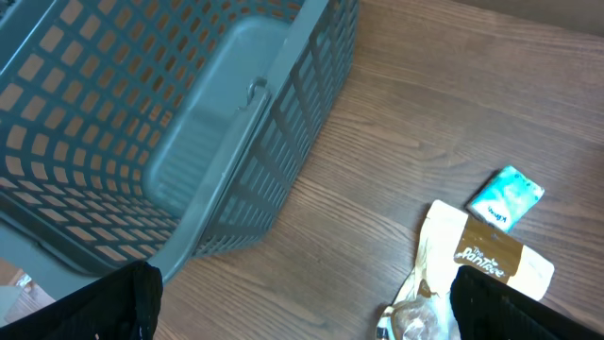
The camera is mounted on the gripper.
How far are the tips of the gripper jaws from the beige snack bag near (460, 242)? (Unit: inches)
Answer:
12.8 inches
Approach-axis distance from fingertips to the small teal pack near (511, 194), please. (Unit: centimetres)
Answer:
25.6 centimetres
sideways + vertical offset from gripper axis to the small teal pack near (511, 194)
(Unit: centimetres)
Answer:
25.8 centimetres to the right and 12.0 centimetres down
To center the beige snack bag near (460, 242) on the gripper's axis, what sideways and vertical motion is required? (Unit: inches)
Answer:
7.3 inches to the right and 6.3 inches down
